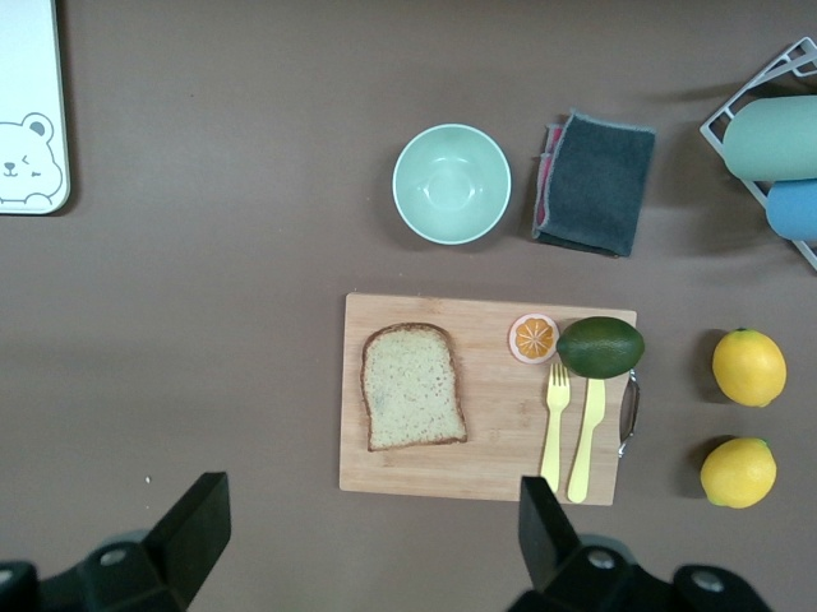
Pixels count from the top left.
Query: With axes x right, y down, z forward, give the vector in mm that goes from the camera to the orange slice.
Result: (138, 27, 558)
